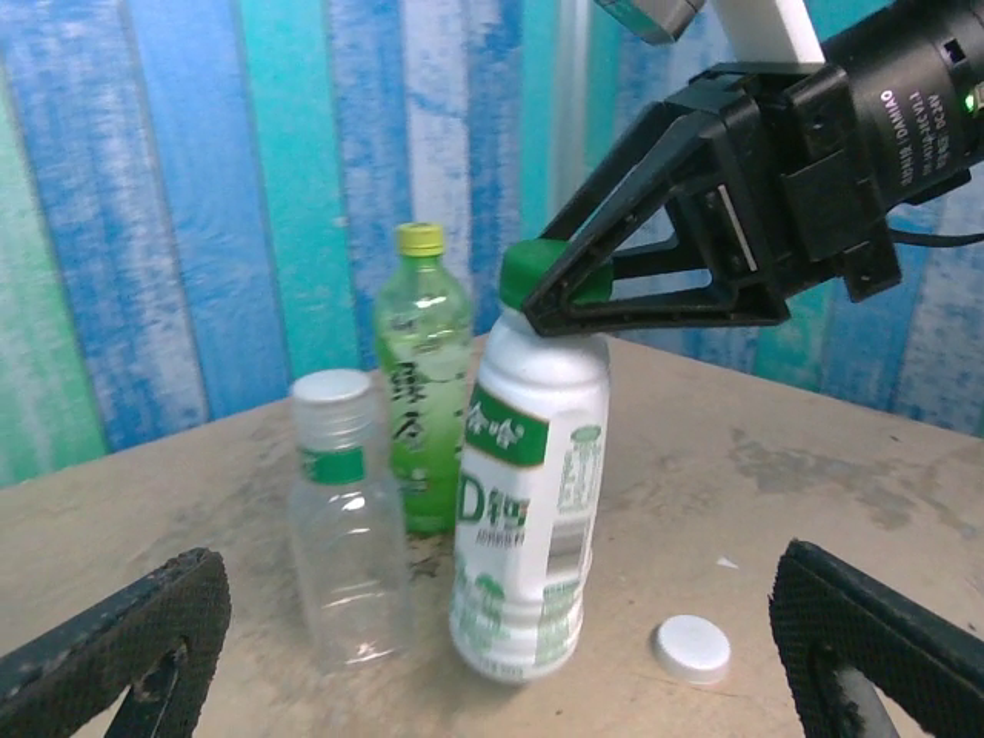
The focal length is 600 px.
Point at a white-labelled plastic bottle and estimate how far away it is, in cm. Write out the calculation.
Position in the image: (531, 523)
Edge pixels: (463, 455), (601, 470)
Size in pixels = √((601 − 463)² + (470 − 455)²) = 139 px
Actual size ≈ 5.7 cm
Depth = focal length × actual size / size in pixels = 600 × 5.7 / 139 = 24.6 cm
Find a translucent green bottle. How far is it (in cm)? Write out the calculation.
Position in the image: (420, 400)
Edge pixels: (422, 223), (422, 534)
Size in pixels = 534 − 223 = 311 px
Actual size ≈ 21.8 cm
Depth = focal length × actual size / size in pixels = 600 × 21.8 / 311 = 42.1 cm
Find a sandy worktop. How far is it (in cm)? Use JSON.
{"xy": [800, 462], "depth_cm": 53.7}
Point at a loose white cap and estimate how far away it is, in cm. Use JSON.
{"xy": [689, 648], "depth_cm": 33.2}
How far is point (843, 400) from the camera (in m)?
0.714
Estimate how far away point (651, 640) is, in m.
0.349
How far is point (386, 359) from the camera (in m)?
0.394
